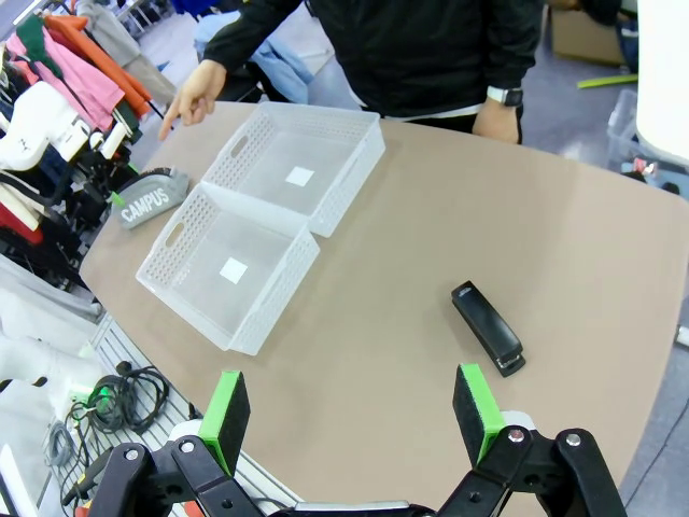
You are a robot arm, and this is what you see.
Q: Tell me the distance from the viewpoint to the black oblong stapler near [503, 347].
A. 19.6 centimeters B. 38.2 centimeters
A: B
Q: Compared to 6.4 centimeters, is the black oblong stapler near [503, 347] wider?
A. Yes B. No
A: B
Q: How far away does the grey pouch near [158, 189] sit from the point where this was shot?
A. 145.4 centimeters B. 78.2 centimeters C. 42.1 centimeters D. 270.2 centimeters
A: B
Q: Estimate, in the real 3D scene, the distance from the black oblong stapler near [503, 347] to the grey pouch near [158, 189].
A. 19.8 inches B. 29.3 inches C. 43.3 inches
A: B
